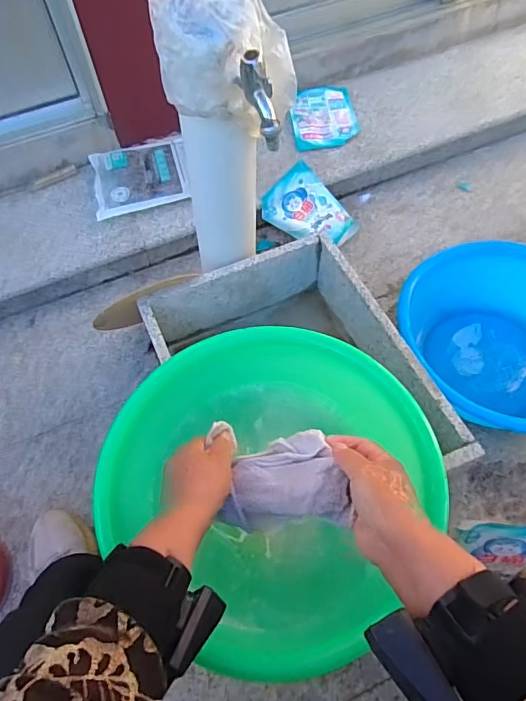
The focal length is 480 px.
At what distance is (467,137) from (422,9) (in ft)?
1.14

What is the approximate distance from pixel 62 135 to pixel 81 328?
43.4 cm

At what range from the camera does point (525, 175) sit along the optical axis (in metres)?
1.22

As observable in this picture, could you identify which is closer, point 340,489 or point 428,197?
point 340,489

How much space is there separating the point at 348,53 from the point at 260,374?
97.0cm

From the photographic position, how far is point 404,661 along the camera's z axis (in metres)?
0.32

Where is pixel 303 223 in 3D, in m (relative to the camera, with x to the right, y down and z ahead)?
(0.087, -0.278, 1.073)

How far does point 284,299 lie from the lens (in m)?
0.99

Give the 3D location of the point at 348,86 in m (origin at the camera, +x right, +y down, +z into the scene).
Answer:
(0.214, -0.664, 1.250)

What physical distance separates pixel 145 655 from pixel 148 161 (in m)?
1.01

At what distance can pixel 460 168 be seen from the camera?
1.24 m

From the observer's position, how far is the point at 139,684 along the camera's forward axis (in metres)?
0.31

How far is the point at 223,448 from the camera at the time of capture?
523 millimetres

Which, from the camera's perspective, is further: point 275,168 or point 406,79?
point 406,79

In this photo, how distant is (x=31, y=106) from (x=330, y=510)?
1.08 metres

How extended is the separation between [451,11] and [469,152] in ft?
1.20

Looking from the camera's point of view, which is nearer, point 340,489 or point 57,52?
point 340,489

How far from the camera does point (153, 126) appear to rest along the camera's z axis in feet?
3.74

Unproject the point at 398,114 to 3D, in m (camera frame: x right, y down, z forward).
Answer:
(0.328, -0.571, 1.202)

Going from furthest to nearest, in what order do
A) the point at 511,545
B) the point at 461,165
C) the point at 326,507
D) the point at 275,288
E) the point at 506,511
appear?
the point at 461,165, the point at 275,288, the point at 506,511, the point at 511,545, the point at 326,507

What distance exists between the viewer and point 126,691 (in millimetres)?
296

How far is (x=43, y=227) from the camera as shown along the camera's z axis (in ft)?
3.46

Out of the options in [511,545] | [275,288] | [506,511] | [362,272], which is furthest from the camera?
[362,272]
